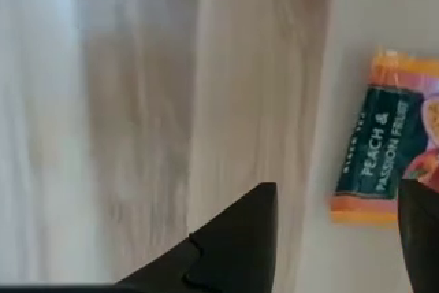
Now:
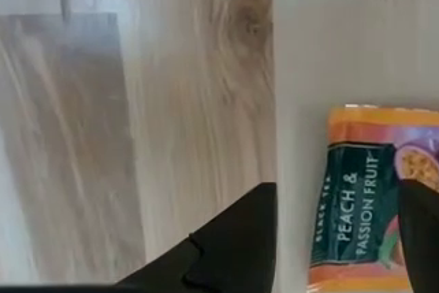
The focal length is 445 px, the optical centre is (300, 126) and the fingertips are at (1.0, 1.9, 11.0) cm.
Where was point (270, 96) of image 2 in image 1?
[322, 35]
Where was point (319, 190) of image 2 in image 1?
[353, 124]
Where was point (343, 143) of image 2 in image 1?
[380, 86]
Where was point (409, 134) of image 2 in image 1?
[438, 86]
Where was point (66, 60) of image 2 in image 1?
out of view
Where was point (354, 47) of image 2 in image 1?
[402, 0]
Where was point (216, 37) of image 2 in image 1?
out of view
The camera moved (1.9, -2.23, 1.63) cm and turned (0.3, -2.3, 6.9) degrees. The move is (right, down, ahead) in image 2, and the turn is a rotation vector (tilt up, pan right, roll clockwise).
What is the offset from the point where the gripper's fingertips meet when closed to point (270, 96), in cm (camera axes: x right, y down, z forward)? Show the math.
Match in image 1: (322, 35)
Lens distortion: small
With the camera's turn undone = (322, 35) rotated by (-0.3, 2.3, -6.9) degrees = (329, 34)
Shift in y = 34 - 96 = -62 px
Pixels from centre = 34 - 126 = -92 px
Depth = (focal length * move down - pixels from centre * move ahead) / shift = (445 * (-2.23) - (-92) * 1.63) / (-62) = (-992.35 - (-149.96)) / (-62) = -842.39 / (-62) = 13.6 cm
Right of the camera = (x - centre x) * depth / focal length = (270 - 300) * 13.6 / 445 = -0.9 cm
Down from the camera = (y - centre y) * depth / focal length = (96 - 126) * 13.6 / 445 = -0.9 cm
From the fingertips = (right, down, depth) - fingertips = (-0.9, -0.9, 13.6) - (1.0, 1.9, 11.0) = (-1.9, -2.8, 2.6) cm
Between the fingers? no
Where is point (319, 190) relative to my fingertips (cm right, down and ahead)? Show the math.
Match in image 1: (353, 124)
Lens distortion: small
With the camera's turn undone = (353, 124) rotated by (-0.3, 2.3, -6.9) degrees = (371, 119)
Shift in y = 119 - 190 = -71 px
Pixels from centre = 119 - 126 = -7 px
Depth = (focal length * move down - pixels from centre * move ahead) / shift = (445 * (-2.23) - (-7) * 1.63) / (-71) = (-992.35 - (-11.41)) / (-71) = -980.94 / (-71) = 13.8 cm
Right of the camera = (x - centre x) * depth / focal length = (319 - 300) * 13.8 / 445 = 0.6 cm
Down from the camera = (y - centre y) * depth / focal length = (190 - 126) * 13.8 / 445 = 2.0 cm
From the fingertips = (right, down, depth) - fingertips = (0.6, 2.0, 13.8) - (1.0, 1.9, 11.0) = (-0.4, 0.1, 2.8) cm
Between the fingers? no
